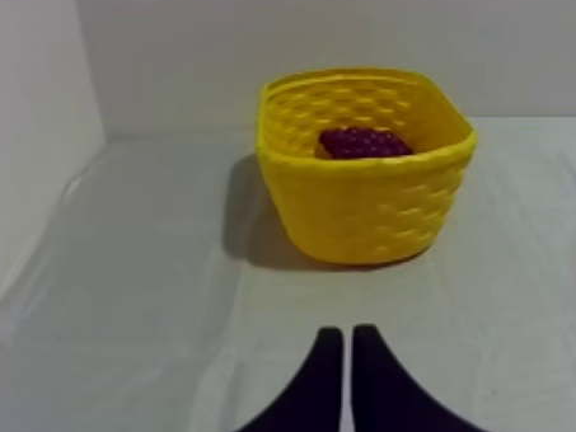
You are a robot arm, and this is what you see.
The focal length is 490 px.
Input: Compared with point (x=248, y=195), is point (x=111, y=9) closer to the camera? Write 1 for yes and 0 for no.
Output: 0
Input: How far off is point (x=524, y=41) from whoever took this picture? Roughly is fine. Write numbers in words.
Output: six hundred four millimetres
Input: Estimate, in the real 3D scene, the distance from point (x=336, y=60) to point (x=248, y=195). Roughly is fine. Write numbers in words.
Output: two hundred forty-one millimetres
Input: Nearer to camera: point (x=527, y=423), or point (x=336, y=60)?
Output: point (x=527, y=423)
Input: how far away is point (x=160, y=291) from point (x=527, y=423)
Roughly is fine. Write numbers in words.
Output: three hundred eighteen millimetres
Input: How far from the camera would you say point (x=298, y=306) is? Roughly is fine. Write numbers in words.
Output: three hundred ninety-three millimetres
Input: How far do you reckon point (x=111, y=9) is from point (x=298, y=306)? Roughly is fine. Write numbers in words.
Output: five hundred fourteen millimetres
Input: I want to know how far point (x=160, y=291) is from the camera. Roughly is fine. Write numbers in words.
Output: four hundred twenty-nine millimetres
